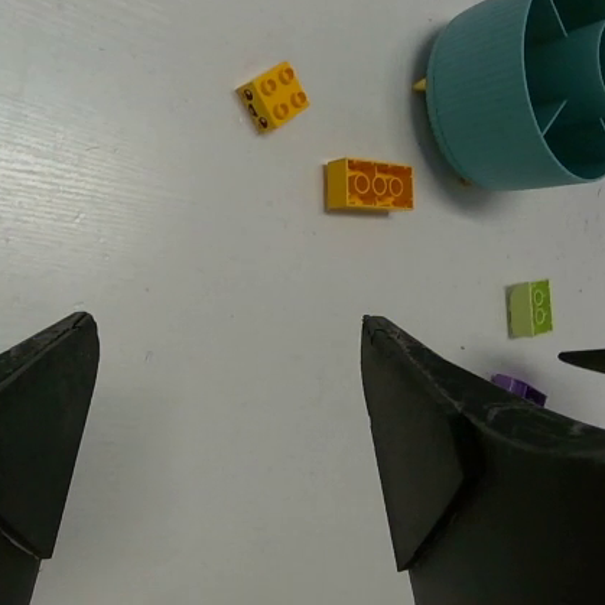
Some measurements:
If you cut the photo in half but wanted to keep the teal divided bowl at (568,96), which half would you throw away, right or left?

Left.

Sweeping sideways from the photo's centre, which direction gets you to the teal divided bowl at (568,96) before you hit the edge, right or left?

Right.

